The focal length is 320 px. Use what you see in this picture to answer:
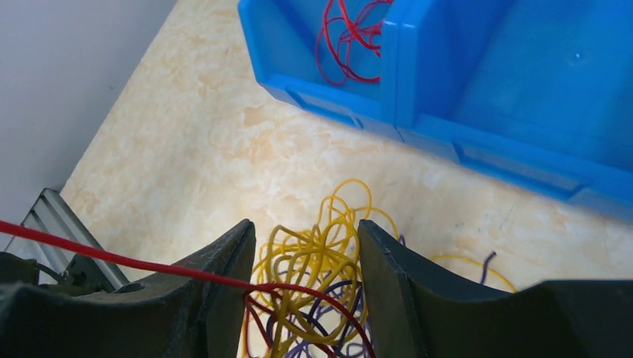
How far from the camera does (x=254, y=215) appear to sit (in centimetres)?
32.6

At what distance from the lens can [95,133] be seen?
0.588m

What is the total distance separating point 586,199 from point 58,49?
0.685 metres

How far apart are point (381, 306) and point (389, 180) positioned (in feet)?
0.587

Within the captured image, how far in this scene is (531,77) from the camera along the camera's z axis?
24.3 centimetres

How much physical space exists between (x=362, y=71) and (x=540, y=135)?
0.165m

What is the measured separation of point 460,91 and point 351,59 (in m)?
0.120

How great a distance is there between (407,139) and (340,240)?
0.329 ft

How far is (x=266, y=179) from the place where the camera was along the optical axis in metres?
0.336

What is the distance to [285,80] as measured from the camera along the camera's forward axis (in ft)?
0.955

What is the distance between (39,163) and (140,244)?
1.025 feet

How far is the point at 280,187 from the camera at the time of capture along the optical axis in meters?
0.324

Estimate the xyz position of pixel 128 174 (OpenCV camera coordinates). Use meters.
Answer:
(-0.269, -0.010, 0.459)

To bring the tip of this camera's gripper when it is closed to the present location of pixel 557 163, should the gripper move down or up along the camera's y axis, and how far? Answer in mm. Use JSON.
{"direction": "up", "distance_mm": 30}

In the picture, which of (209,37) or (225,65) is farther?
(209,37)

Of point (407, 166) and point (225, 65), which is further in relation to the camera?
point (225, 65)

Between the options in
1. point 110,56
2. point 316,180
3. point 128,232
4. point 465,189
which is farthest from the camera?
point 110,56

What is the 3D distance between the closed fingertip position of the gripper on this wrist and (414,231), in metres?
0.129

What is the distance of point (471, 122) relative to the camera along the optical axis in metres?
0.253

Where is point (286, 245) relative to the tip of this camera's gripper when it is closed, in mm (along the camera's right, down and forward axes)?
(-24, 38, 148)

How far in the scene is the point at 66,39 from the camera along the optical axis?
1.672 feet

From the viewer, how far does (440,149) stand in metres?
0.220

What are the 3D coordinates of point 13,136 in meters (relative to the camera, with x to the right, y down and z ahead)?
(-0.480, -0.071, 0.504)

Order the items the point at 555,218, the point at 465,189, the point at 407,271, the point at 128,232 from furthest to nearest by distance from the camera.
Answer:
the point at 128,232 → the point at 465,189 → the point at 555,218 → the point at 407,271

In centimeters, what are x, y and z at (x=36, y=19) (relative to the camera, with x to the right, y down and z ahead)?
(-41.9, -24.1, 47.7)

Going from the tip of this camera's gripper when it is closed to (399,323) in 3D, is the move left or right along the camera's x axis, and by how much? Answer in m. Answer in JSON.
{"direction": "right", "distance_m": 0.026}

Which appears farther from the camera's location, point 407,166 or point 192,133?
point 192,133
